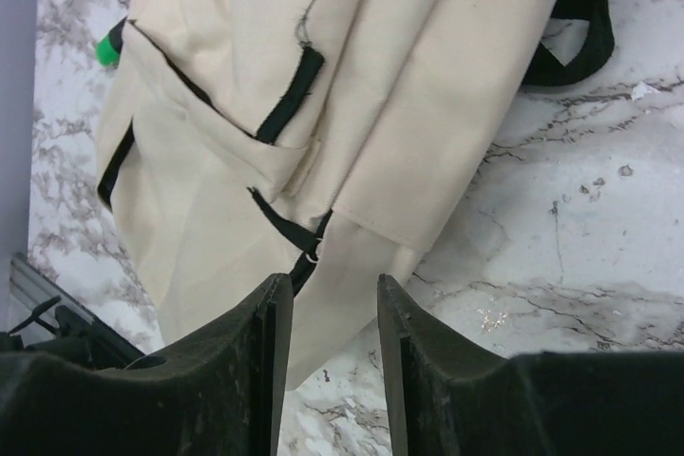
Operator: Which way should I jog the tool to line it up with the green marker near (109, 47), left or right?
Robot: left
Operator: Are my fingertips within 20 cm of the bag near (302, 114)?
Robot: Yes
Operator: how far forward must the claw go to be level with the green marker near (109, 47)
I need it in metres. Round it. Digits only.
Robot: 0.34
